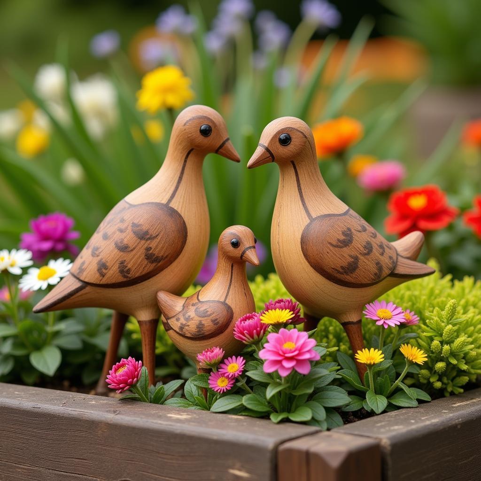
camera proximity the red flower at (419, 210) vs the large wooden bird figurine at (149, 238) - The large wooden bird figurine
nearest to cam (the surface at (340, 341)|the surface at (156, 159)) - The surface at (340, 341)
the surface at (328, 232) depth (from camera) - 34 in
